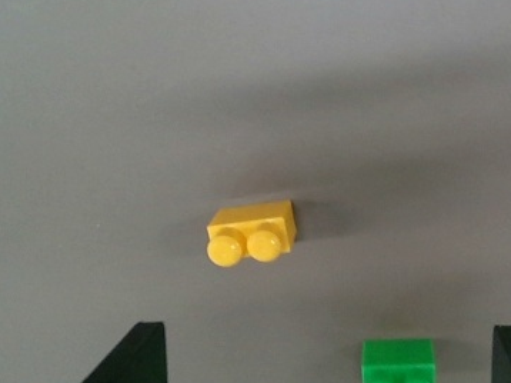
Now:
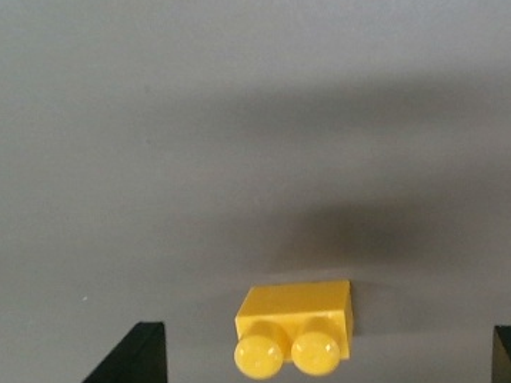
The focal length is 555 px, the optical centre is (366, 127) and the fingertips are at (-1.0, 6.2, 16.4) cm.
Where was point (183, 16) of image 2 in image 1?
[156, 13]
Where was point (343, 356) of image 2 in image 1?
[285, 249]
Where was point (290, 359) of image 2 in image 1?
[247, 252]
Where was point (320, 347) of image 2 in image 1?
[266, 241]
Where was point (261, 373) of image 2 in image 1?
[227, 262]
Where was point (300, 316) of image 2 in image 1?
[252, 223]
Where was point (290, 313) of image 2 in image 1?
[246, 221]
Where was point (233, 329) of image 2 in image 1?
[206, 234]
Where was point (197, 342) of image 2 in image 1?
[183, 252]
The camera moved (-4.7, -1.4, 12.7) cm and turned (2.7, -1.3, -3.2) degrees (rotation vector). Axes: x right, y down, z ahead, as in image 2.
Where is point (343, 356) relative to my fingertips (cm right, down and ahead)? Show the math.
In image 1: (285, 249)
Lens distortion: small
Without the rotation = (285, 249) rotated by (-2.7, 1.3, 3.2) degrees = (290, 272)
Shift in y = 272 - 356 = -84 px
Pixels from centre = 272 - 127 = 145 px
Depth = (focal length * move down - pixels from centre * move ahead) / shift = (555 * (-1.4) - 145 * 12.7) / (-84) = (-777 - 1841.5) / (-84) = -2618.5 / (-84) = 31.2 cm
Right of the camera = (x - centre x) * depth / focal length = (343 - 366) * 31.2 / 555 = -1.3 cm
Down from the camera = (y - centre y) * depth / focal length = (356 - 127) * 31.2 / 555 = 12.9 cm
From the fingertips = (right, down, depth) - fingertips = (-1.3, 12.9, 31.2) - (-1.0, 6.2, 16.4) = (-0.3, 6.7, 14.8) cm
Between the fingers? no
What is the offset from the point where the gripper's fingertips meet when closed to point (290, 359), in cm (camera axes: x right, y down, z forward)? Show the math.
In image 1: (247, 252)
Lens distortion: small
Without the rotation = (247, 252) rotated by (-2.7, 1.3, 3.2) degrees = (251, 273)
Shift in y = 273 - 359 = -86 px
Pixels from centre = 273 - 127 = 146 px
Depth = (focal length * move down - pixels from centre * move ahead) / shift = (555 * (-1.4) - 146 * 12.7) / (-86) = (-777 - 1854.2) / (-86) = -2631.2 / (-86) = 30.6 cm
Right of the camera = (x - centre x) * depth / focal length = (290 - 366) * 30.6 / 555 = -4.2 cm
Down from the camera = (y - centre y) * depth / focal length = (359 - 127) * 30.6 / 555 = 12.8 cm
From the fingertips = (right, down, depth) - fingertips = (-4.2, 12.8, 30.6) - (-1.0, 6.2, 16.4) = (-3.2, 6.6, 14.2) cm
Between the fingers? no
